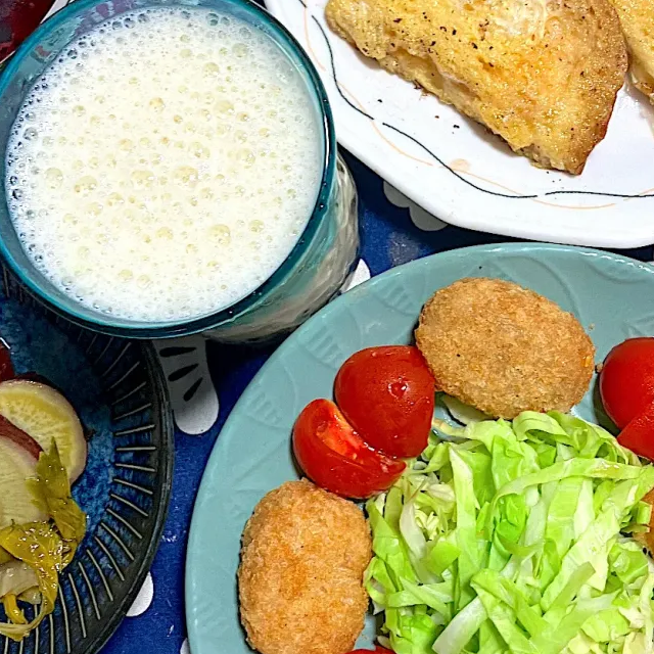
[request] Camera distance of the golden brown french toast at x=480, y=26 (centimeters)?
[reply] approx. 43.0cm
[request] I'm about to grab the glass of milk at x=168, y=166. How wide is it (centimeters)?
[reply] approx. 8.4cm
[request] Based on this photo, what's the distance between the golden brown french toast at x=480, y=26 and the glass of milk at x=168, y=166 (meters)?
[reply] approx. 0.095m
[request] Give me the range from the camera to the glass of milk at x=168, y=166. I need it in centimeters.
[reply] approx. 38.9cm
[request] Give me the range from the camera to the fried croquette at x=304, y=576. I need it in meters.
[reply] approx. 0.428m
